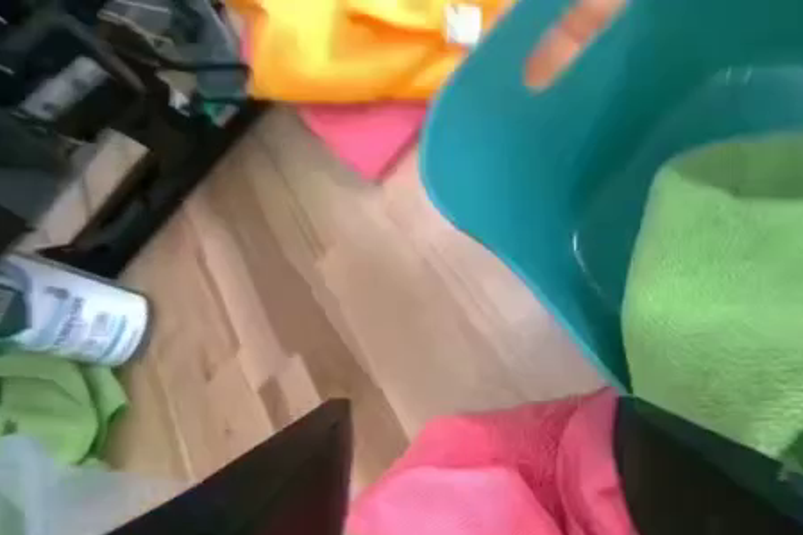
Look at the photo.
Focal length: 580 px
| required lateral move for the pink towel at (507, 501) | Right. |
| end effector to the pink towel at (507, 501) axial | 4.4 in. |
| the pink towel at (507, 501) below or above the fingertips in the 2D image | Below. |
